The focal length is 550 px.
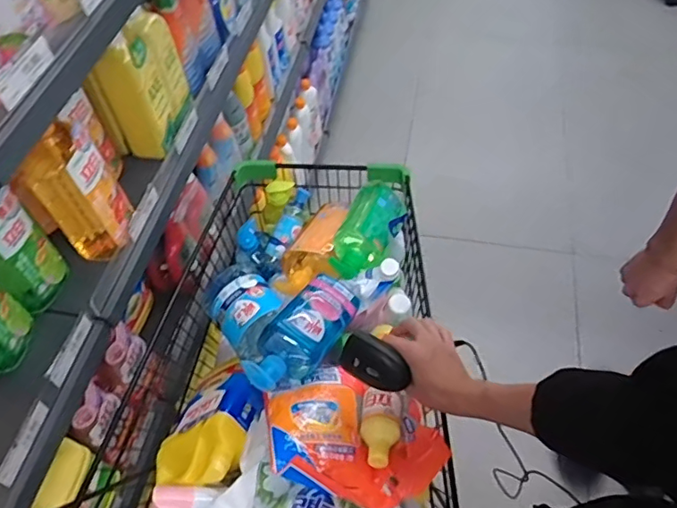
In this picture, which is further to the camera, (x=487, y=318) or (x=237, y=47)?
(x=487, y=318)

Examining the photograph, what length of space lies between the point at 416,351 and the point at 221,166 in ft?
2.63

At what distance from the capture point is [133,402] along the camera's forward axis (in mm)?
1017

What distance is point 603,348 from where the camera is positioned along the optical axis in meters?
2.03

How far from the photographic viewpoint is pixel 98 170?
0.83 meters

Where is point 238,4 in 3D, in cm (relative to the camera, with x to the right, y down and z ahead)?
(-23.3, -57.9, 128.3)

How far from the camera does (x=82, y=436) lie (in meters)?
0.93

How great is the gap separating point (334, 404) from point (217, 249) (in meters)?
0.44

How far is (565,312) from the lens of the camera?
6.679 ft

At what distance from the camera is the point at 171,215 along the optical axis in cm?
112.5

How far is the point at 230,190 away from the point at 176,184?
110mm

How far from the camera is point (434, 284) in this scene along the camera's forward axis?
211.8 centimetres

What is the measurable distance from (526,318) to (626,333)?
0.34 m

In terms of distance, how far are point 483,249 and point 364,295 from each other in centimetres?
120.0

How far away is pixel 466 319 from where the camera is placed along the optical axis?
214.4 centimetres

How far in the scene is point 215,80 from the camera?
1.20 metres

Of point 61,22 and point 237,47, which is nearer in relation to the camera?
point 61,22

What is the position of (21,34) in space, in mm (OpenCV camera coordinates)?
(-377, -261, 659)

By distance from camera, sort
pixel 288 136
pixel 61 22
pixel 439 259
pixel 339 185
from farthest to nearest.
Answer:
pixel 439 259 → pixel 288 136 → pixel 339 185 → pixel 61 22

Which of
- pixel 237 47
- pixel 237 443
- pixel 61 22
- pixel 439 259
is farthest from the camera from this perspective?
pixel 439 259

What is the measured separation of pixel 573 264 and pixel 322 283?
1363mm

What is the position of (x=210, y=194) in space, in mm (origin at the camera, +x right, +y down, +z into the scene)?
(-297, -138, 1283)

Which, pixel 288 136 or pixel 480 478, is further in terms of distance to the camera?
pixel 288 136
